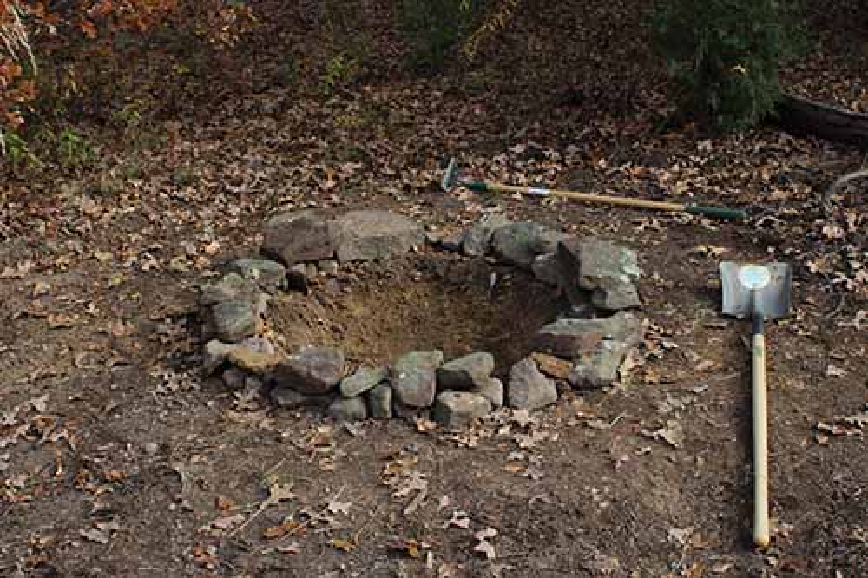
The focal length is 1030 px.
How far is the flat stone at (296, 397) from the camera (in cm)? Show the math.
Edge pixels: (269, 394), (330, 402)
True size ≈ 29.6 cm
Apparent size = √((330 − 269)² + (402 − 394)²) = 62 px
Depth = focal length × true size / apparent size = 1030 × 29.6 / 62 = 491.7 cm
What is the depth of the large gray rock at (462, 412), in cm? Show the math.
Edge pixels: (433, 407), (491, 411)
True size ≈ 26.5 cm
Apparent size = √((491 − 433)² + (411 − 407)²) = 58 px
Depth = focal length × true size / apparent size = 1030 × 26.5 / 58 = 470.6 cm
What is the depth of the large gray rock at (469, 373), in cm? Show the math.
Edge pixels: (437, 381), (495, 364)
True size ≈ 28.1 cm
Apparent size = √((495 − 437)² + (381 − 364)²) = 60 px
Depth = focal length × true size / apparent size = 1030 × 28.1 / 60 = 482.4 cm
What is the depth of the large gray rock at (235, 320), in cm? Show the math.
Edge pixels: (210, 319), (262, 319)
True size ≈ 27.3 cm
Apparent size = 262 − 210 = 52 px
Depth = focal length × true size / apparent size = 1030 × 27.3 / 52 = 540.8 cm
